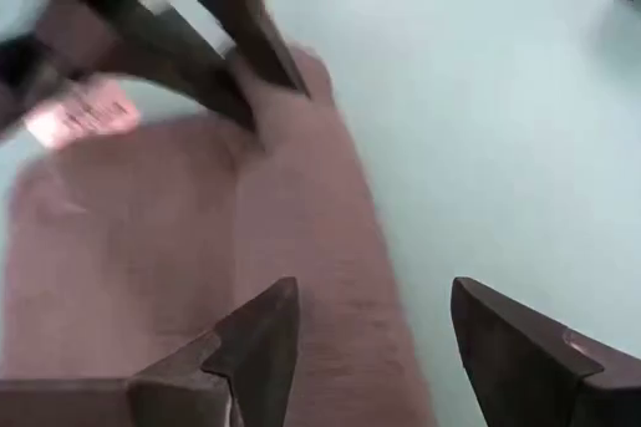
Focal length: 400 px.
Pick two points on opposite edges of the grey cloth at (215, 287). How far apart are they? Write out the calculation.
Physical span: about 16.9 cm
Edges: (0, 350), (382, 239)
Span in the image = sqrt((382 - 0)^2 + (350 - 239)^2) = 398 px
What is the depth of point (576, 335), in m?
0.072
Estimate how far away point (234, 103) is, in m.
0.203
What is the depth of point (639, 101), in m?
0.228
